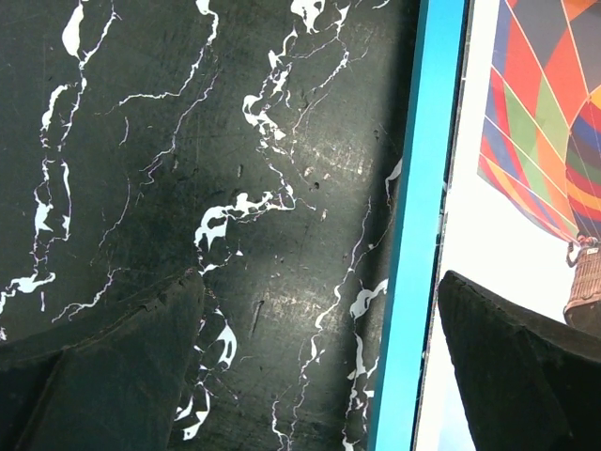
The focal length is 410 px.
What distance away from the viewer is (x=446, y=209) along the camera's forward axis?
10.19 inches

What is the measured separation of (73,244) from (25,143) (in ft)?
0.195

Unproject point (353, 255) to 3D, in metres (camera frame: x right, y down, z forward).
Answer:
(0.034, 0.019, 0.259)

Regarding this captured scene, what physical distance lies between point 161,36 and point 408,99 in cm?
14.8

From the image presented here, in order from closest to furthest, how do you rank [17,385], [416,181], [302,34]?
[17,385] < [416,181] < [302,34]

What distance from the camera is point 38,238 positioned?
0.233 meters

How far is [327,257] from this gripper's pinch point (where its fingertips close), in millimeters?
108

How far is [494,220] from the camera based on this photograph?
0.868 ft

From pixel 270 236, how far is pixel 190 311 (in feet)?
0.375

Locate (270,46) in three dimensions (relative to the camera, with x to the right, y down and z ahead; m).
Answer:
(-0.017, -0.104, 0.237)

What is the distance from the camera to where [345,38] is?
24.2 centimetres

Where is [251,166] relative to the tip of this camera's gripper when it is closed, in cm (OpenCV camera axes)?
(-3.6, -5.4, 9.5)

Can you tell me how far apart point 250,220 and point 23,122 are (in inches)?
5.15

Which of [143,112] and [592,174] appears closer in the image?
[143,112]

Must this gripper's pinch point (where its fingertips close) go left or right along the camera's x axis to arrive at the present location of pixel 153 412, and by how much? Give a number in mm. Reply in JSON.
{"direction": "left", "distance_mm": 47}

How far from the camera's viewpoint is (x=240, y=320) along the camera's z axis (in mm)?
254

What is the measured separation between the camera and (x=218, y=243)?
246 millimetres

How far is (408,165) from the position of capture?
0.713ft

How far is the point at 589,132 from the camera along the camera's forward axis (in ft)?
0.872

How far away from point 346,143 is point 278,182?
4.9 centimetres

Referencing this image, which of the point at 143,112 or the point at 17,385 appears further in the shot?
the point at 143,112

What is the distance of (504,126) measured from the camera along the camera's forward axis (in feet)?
0.844

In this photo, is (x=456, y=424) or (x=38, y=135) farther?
(x=456, y=424)

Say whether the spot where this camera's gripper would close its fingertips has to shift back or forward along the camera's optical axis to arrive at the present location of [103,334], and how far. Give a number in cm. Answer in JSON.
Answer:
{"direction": "back", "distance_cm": 6.0}

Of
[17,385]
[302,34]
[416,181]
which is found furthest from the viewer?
[302,34]

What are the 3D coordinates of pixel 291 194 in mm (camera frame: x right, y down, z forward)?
(-5, -19, 249)

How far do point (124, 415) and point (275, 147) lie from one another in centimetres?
17.7
